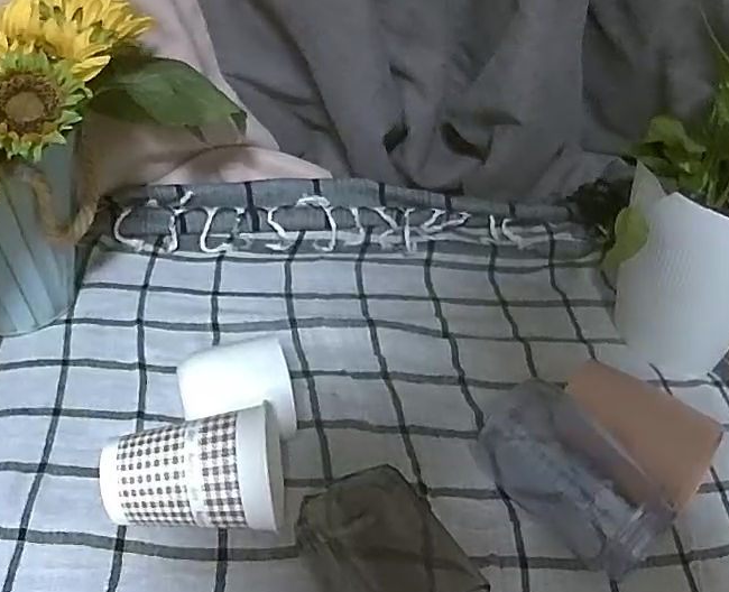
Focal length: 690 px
1. Could you check which is nearer to the camera, the point at column 250, row 554 or the point at column 472, row 293?
1. the point at column 250, row 554 2. the point at column 472, row 293
1. the point at column 250, row 554
2. I'd like to know the distance between the point at column 250, row 554 and the point at column 624, row 354.
1. 21.7 inches 2. 14.1 inches 3. 6.0 inches 4. 9.2 inches
2. 14.1 inches
3. Tell me if the point at column 508, row 486 is farther away than the point at column 624, row 354.
1. No 2. Yes
1. No
4. Camera-to-point at column 68, row 51 range?
1. 5.5 inches 2. 9.4 inches 3. 16.0 inches
3. 16.0 inches
5. Work out how far the point at column 472, row 293 is from the point at column 508, row 486.
1. 8.5 inches 2. 5.8 inches
1. 8.5 inches
